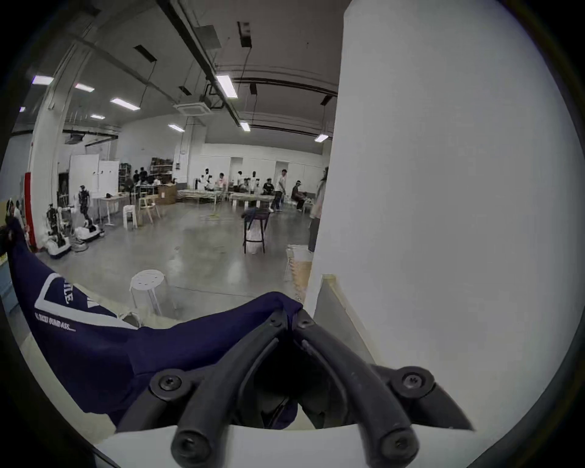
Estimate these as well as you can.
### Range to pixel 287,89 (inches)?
Around 199.5 in.

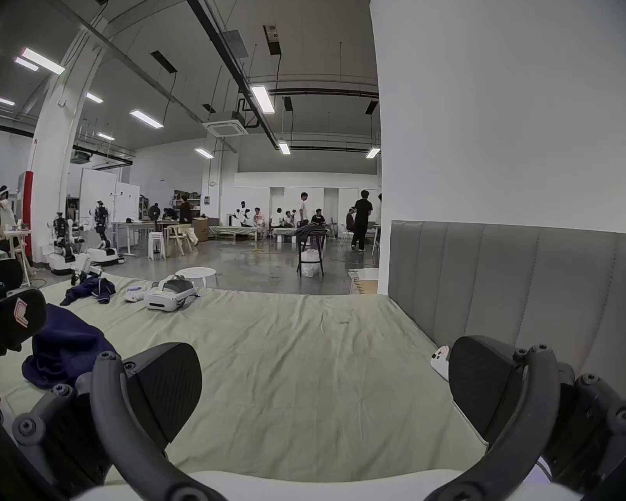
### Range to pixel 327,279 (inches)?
Around 126.1 in.

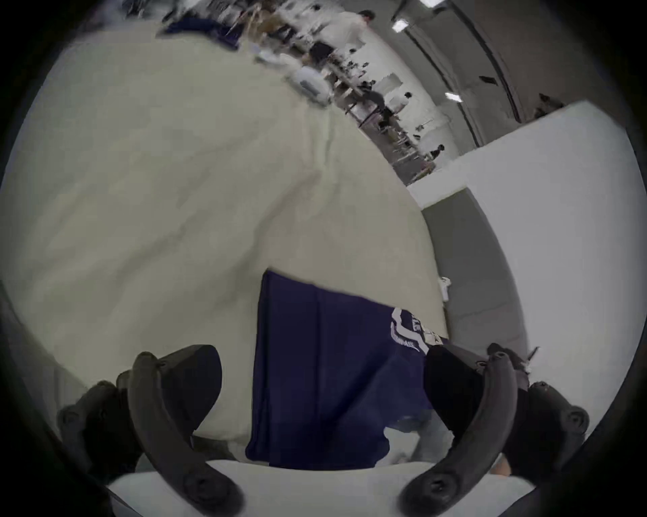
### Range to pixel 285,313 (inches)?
Around 7.1 in.

